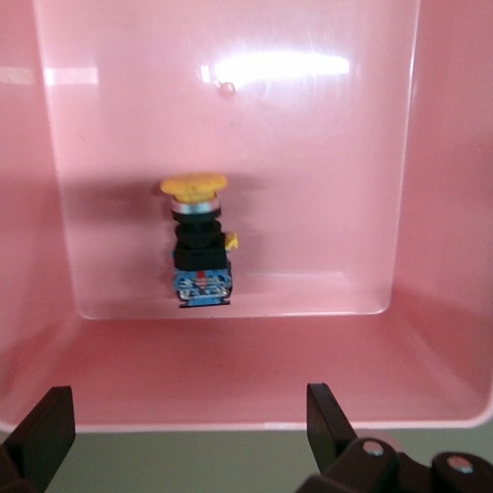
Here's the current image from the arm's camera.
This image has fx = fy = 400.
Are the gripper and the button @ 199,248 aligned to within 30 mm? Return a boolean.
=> False
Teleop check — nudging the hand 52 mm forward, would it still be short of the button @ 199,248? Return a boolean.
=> True
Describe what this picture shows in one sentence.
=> A push-button switch with a yellow top, a black middle and a blue base lies in a pink plastic bin, with black gripper fingers at the bottom edge of the view.
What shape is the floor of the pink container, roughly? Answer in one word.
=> Rectangular
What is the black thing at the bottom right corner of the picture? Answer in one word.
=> Gripper
